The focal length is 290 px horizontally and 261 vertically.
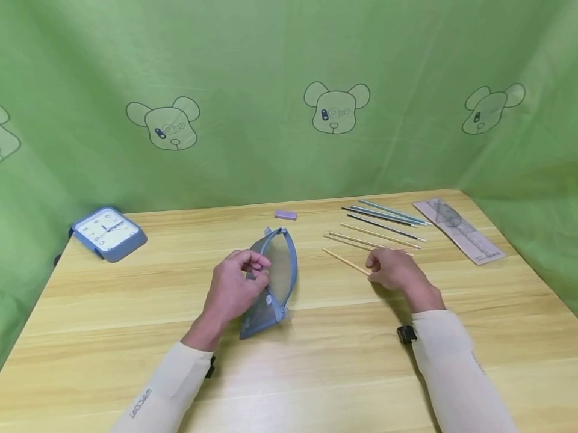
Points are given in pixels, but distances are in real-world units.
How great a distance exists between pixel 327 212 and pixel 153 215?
44.7 centimetres

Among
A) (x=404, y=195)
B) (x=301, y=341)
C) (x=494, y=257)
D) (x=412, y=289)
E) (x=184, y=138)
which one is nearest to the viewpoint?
(x=412, y=289)

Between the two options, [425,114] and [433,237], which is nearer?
[425,114]

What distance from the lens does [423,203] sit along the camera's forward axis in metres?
0.771

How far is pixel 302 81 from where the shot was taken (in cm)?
51.6

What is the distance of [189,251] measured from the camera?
0.662 meters

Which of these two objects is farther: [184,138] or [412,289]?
[184,138]

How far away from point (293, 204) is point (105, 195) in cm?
45.0

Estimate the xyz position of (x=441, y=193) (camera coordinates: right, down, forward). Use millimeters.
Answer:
(409, -68, 796)

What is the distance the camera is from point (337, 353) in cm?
49.4

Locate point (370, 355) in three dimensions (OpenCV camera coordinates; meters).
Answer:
(0.135, 0.259, 0.494)

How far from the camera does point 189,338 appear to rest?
15.27 inches

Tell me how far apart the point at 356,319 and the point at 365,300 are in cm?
4.9

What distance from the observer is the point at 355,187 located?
771 mm

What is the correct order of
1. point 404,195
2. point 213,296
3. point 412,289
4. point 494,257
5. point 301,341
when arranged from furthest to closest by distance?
1. point 404,195
2. point 494,257
3. point 301,341
4. point 412,289
5. point 213,296

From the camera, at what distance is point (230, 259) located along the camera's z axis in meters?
0.454

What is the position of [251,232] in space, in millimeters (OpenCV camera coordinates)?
(-92, 43, 702)

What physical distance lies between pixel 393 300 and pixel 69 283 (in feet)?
2.130

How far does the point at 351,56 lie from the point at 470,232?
20.16 inches

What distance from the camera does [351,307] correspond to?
556 mm

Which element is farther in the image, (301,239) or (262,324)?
(301,239)

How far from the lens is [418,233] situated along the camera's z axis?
2.261 feet

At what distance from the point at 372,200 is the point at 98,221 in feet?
2.236
